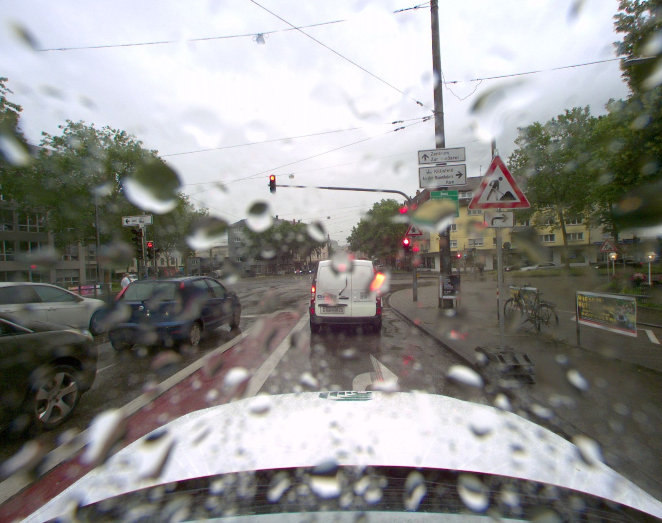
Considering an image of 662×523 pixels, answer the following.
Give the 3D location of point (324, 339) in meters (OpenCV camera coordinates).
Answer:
(-0.13, 1.78, 7.44)

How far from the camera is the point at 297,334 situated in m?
7.57

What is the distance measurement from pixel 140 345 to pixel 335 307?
3.95 metres

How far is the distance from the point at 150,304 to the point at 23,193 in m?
40.0

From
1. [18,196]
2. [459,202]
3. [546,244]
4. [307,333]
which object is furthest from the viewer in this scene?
[546,244]

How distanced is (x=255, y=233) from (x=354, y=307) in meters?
73.4

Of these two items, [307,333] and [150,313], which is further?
[307,333]

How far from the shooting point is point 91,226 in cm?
3941

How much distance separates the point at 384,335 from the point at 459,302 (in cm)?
586

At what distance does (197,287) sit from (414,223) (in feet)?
36.8

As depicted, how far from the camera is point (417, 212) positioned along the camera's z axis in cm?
1240

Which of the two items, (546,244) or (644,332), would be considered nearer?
(644,332)

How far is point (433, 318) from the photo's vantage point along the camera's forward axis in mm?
9444

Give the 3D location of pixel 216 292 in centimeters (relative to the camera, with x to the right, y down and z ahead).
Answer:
(-272, 74, 781)

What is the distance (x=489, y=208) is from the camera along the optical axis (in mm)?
4372

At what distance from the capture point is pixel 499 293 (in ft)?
30.0

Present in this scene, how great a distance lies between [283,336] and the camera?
7491 millimetres

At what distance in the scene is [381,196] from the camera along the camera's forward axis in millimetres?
12549

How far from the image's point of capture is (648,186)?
15526mm

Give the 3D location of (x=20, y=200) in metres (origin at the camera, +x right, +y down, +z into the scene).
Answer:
(-36.84, -7.12, 40.00)

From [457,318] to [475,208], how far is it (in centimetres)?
845

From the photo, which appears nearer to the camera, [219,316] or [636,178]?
[219,316]

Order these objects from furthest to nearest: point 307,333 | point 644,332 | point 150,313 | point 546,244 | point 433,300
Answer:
1. point 546,244
2. point 433,300
3. point 644,332
4. point 307,333
5. point 150,313
